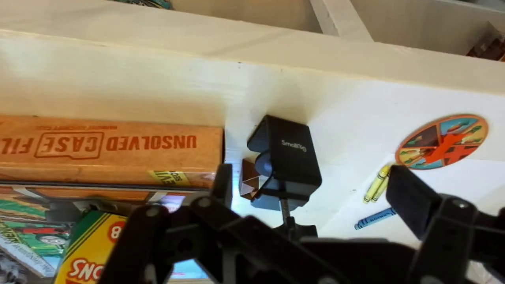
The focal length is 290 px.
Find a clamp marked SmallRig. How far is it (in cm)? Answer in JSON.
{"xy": [295, 154], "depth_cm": 25.0}
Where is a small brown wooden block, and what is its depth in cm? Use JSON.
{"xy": [248, 179], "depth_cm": 32.1}
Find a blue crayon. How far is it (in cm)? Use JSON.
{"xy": [374, 219], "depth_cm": 46.5}
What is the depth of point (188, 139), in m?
0.264
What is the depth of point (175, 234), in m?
0.110
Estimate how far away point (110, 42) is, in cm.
21.1
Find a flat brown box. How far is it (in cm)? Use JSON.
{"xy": [111, 146], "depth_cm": 24.6}
